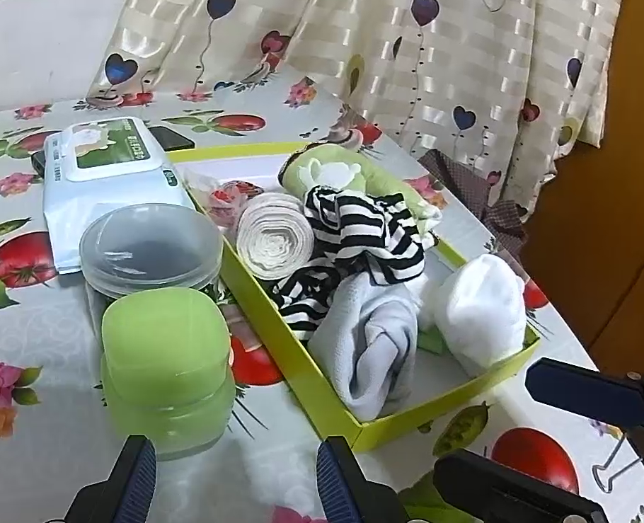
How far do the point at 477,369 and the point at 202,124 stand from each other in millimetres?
441

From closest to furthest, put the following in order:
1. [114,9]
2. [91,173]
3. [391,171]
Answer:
[91,173] < [391,171] < [114,9]

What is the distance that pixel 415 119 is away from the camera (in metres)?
0.85

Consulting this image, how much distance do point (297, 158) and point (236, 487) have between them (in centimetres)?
22.4

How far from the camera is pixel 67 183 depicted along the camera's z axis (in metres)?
0.23

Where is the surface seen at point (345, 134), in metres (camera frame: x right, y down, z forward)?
(0.031, -0.151, 0.507)

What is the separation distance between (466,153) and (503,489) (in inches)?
34.14

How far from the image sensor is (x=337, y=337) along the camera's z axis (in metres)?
0.19

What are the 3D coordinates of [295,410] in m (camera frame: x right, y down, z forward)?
(-0.012, 0.073, 0.207)

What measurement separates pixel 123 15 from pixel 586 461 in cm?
69.5

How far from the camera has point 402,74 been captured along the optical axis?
77.9cm

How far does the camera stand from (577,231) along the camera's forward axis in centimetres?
90.6

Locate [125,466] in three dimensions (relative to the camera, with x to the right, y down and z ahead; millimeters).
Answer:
(-46, 49, 88)

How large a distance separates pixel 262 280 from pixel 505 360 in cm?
14.8

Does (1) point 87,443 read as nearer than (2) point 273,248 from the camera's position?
Yes

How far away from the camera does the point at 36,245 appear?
0.866ft

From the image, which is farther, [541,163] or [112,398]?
[541,163]

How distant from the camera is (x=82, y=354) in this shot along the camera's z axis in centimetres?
20.1

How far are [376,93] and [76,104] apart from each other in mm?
462

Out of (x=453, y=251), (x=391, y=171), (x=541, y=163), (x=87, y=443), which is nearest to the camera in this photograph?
(x=87, y=443)

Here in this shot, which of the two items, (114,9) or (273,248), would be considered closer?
(273,248)

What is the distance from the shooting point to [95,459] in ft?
0.51

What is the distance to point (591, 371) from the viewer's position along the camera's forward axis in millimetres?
149
